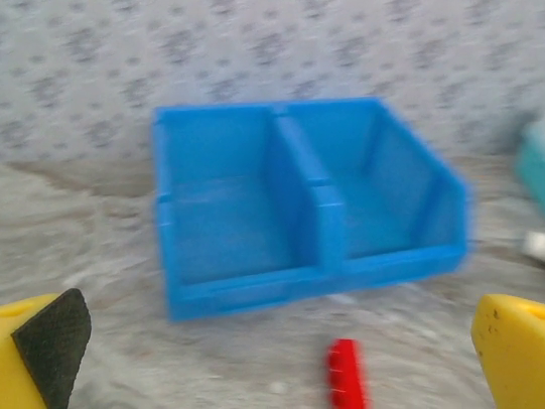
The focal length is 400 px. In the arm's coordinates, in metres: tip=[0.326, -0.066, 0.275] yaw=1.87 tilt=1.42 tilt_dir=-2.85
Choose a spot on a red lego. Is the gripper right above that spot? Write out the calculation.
Red lego: at (345, 373)
Going straight down, the gripper lands: below the picture
Error right in the picture: about 0.073 m
Error up in the picture: about 0.112 m
Picture right, in the arm's axes = (cos(yaw), sin(yaw)) = (cos(1.87), sin(1.87)) = (-0.295, 0.956)
Picture up, in the arm's axes = (-sin(yaw), cos(yaw)) = (-0.956, -0.295)
Move = error right * picture right + error up * picture up = 0.073 * (-0.295, 0.956) + 0.112 * (-0.956, -0.295) = (-0.129, 0.037) m
Goal = tip + move = (0.326, -0.066) + (-0.129, 0.037) = (0.197, -0.029) m
Length of the move = sqrt((-0.129)^2 + 0.037^2) = 0.134 m
Lined up (within 0.02 m)? 0.134 >= 0.02, so no
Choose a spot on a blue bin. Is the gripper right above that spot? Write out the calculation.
Blue bin: at (298, 199)
Going straight down, the gripper lands: below the picture
Error right in the picture: about 0.037 m
Error up in the picture: about 0.265 m
Picture right, in the arm's axes = (cos(yaw), sin(yaw)) = (cos(1.87), sin(1.87)) = (-0.295, 0.956)
Picture up, in the arm's axes = (-sin(yaw), cos(yaw)) = (-0.956, -0.295)
Move = error right * picture right + error up * picture up = 0.037 * (-0.295, 0.956) + 0.265 * (-0.956, -0.295) = (-0.264, -0.043) m
Goal = tip + move = (0.326, -0.066) + (-0.264, -0.043) = (0.062, -0.109) m
Length of the move = sqrt((-0.264)^2 + (-0.043)^2) = 0.267 m
Lined up (within 0.02 m)? 0.267 >= 0.02, so no
